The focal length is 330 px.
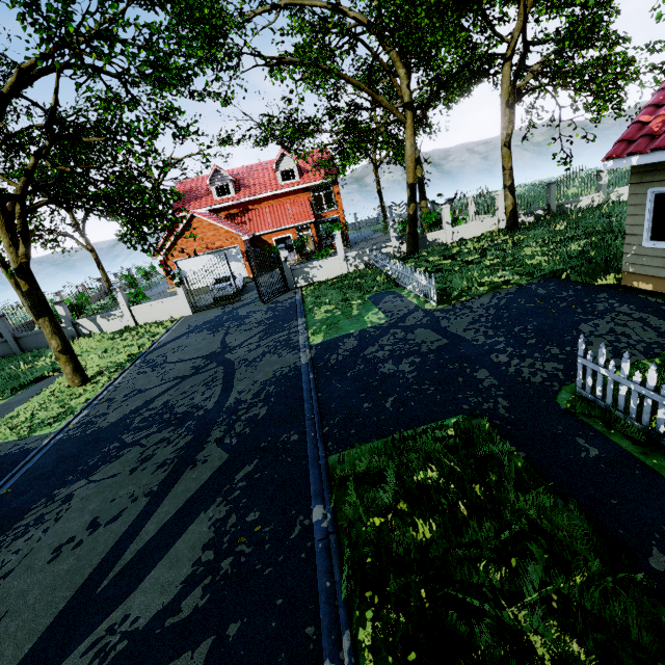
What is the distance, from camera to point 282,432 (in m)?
6.77

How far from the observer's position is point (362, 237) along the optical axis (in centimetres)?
3803

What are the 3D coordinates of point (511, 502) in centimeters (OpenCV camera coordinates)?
(219, 207, 406)

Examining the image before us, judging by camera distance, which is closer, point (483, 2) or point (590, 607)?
point (590, 607)

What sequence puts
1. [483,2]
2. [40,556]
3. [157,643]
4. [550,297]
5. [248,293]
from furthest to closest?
[248,293], [483,2], [550,297], [40,556], [157,643]

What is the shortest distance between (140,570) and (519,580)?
4.69 meters

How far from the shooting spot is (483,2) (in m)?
14.8

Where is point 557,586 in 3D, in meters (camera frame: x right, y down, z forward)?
(2.19, 2.47, 3.23)

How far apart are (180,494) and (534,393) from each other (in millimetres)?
6491

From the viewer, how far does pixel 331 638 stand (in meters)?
3.37

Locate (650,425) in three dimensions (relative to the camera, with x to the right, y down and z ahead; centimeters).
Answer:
(450, 132, 470)

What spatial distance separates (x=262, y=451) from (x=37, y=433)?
24.3ft

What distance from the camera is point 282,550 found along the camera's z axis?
4375 millimetres

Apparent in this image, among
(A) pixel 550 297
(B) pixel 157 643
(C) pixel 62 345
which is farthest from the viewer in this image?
(C) pixel 62 345

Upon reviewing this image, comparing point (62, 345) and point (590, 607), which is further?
point (62, 345)

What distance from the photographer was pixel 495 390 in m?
6.29

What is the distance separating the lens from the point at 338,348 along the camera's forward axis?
32.7 ft

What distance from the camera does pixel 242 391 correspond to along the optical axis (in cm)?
888

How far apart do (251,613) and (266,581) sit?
1.14 ft

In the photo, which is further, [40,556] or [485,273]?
[485,273]

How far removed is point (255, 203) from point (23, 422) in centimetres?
2533

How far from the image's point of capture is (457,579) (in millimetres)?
3539

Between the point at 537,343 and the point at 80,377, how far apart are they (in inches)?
566
